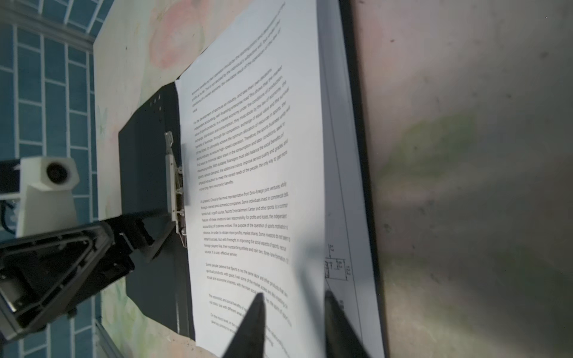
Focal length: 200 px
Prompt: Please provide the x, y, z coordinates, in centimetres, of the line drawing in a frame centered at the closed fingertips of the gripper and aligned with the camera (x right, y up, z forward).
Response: (3.3, 0.1, 3.4)

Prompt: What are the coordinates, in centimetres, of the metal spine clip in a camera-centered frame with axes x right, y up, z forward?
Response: (-14.2, 0.1, 24.5)

